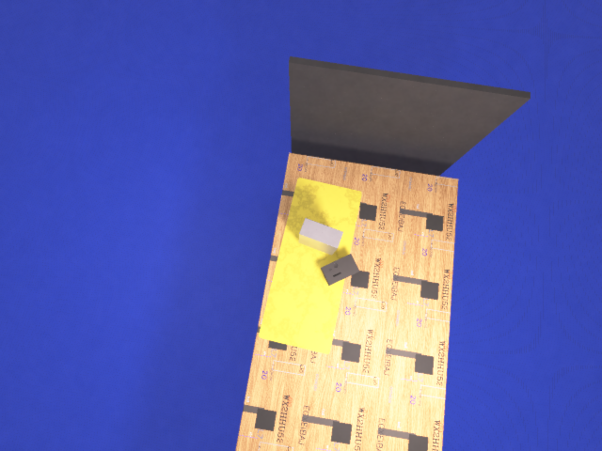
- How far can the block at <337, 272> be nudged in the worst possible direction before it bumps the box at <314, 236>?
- About 2.5 cm.
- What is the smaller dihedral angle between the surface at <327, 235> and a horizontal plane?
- About 0 degrees.
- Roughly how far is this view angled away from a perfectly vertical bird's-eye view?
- About 12 degrees.
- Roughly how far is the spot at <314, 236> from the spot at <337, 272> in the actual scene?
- About 18.4 cm.
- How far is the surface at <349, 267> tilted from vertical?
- About 90 degrees.
